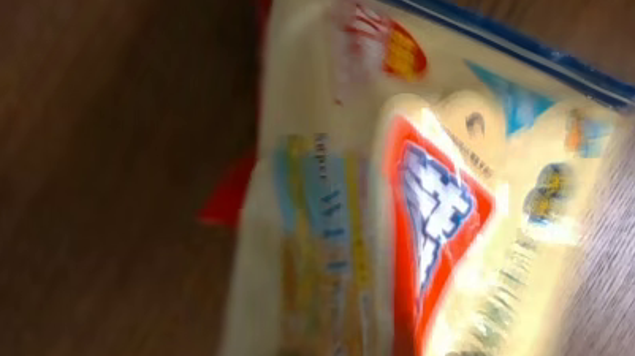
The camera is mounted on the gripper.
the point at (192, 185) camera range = 21.9 centimeters
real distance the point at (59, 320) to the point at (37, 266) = 2.4 centimeters
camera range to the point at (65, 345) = 22.2 centimeters
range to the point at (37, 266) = 21.8 centimeters
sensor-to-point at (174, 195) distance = 21.9 centimeters
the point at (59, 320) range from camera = 22.1 centimeters
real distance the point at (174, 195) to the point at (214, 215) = 1.8 centimeters
